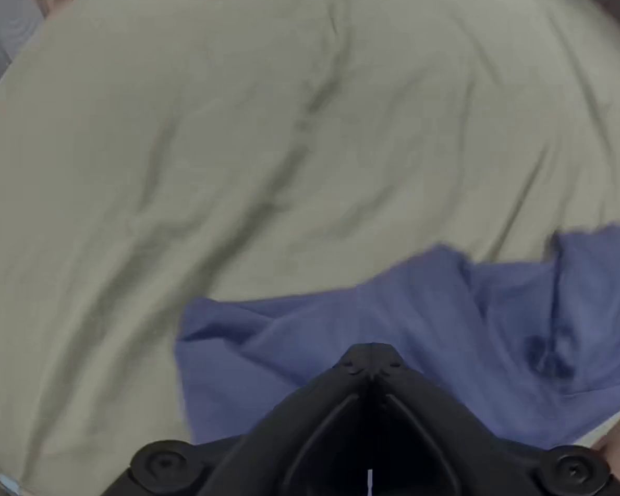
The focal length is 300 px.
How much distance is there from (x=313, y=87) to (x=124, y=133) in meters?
0.20

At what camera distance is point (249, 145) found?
23.8cm

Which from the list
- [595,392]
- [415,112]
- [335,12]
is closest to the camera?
[595,392]

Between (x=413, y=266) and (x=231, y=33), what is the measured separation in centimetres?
36.2

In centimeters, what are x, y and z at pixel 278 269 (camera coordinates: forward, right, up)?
(19.9, -2.1, -1.4)

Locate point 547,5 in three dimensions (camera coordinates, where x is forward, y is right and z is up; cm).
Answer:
(35.1, 50.0, 54.4)

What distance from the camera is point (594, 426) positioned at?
0.11 m

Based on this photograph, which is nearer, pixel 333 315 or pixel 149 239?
pixel 333 315

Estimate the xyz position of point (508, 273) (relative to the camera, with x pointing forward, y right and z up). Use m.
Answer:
(0.164, 0.128, -0.020)

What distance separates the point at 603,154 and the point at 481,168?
0.19 m

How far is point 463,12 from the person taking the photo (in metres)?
0.32

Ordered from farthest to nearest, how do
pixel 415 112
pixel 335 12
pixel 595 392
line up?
pixel 335 12 > pixel 415 112 > pixel 595 392

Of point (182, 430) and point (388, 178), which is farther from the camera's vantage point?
point (388, 178)

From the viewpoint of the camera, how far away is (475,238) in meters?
0.19

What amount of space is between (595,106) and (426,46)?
0.843 ft

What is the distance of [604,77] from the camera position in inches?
10.26

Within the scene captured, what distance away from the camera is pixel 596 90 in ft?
0.81

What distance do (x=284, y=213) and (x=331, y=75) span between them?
159mm

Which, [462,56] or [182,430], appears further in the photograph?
[462,56]

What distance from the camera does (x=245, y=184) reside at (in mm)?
224

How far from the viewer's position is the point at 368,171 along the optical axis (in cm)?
22.0

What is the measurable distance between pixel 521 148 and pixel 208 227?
0.28 meters

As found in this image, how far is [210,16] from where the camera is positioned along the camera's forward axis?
34.1cm
